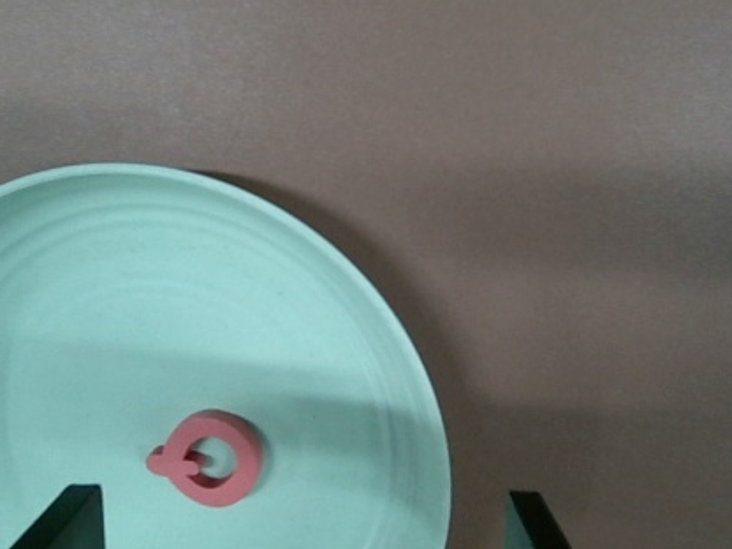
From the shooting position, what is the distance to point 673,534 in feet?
0.769

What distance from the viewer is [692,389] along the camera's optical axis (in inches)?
8.81

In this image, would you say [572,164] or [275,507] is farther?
[275,507]

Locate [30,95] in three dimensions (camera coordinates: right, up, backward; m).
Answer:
(-0.112, 0.060, -0.222)

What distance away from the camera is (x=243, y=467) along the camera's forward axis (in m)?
0.229

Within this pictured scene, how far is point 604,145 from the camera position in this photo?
0.692 ft

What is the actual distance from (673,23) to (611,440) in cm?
13.3

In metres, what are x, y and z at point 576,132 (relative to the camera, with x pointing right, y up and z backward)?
(0.065, 0.044, -0.211)

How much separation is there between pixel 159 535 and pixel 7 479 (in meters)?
0.060

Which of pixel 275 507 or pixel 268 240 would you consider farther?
pixel 275 507

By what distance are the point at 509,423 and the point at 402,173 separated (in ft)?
0.299

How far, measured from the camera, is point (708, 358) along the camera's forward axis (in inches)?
8.72

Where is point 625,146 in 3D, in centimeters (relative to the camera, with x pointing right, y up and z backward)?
(8.0, 3.9, -21.0)

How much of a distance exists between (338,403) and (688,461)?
11.8 cm

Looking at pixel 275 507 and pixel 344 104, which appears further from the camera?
pixel 275 507

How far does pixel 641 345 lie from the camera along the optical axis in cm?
22.2

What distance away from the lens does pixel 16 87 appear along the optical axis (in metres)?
0.222

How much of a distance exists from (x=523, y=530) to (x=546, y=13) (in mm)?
148

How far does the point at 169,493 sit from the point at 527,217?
0.513ft

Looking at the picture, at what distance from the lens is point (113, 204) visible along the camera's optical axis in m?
0.216

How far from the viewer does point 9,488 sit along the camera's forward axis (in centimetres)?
24.7
